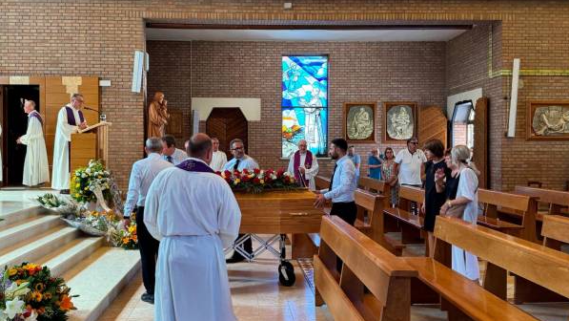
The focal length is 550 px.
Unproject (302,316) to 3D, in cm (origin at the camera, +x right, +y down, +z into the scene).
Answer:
(19, 165, 588)

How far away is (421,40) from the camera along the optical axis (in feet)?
57.0

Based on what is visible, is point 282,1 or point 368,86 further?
point 368,86

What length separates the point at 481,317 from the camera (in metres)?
3.85

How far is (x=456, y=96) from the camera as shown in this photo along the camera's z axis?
1651 centimetres

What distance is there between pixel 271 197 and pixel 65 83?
772cm

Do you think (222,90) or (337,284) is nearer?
(337,284)

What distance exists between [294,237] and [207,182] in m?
4.56

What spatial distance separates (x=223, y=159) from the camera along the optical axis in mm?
12830

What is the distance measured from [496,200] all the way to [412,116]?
8999 mm

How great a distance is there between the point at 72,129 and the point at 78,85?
1.67m

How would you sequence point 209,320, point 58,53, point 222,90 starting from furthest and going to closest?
point 222,90, point 58,53, point 209,320

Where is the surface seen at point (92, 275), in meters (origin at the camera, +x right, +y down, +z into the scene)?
(-2.42, 1.45, 6.89)

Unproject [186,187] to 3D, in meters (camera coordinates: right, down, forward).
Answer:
(-0.71, 0.20, 3.96)

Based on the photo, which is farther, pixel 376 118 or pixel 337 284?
pixel 376 118

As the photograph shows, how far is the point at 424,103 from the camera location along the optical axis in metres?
17.5

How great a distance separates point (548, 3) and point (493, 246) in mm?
11025

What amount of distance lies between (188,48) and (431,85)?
7.65 meters

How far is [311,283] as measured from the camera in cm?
732

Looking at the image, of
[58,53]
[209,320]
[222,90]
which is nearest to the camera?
[209,320]

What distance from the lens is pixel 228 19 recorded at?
12.9 meters

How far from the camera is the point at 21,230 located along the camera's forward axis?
23.3 feet

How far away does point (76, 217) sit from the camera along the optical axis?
9.12 m
